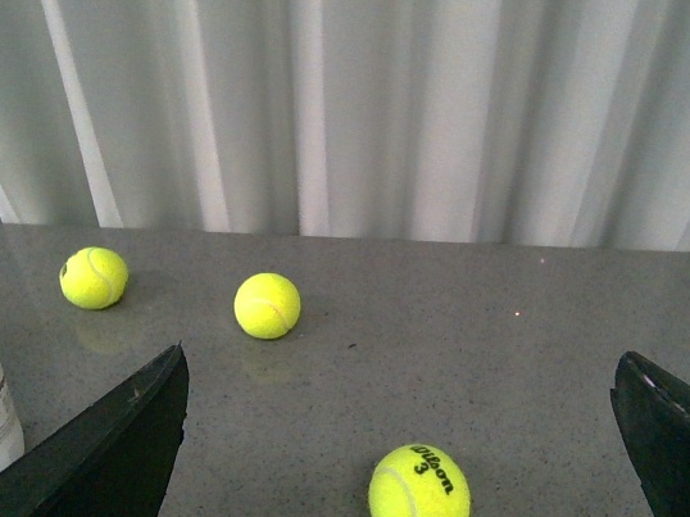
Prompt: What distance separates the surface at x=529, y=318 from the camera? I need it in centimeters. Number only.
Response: 56.9

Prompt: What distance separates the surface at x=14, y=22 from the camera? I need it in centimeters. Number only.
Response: 61.6

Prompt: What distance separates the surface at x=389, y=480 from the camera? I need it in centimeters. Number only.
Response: 33.4

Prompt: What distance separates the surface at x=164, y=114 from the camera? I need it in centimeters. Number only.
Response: 68.2

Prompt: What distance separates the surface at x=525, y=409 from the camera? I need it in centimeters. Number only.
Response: 45.5

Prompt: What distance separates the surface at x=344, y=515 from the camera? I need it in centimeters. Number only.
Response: 37.0

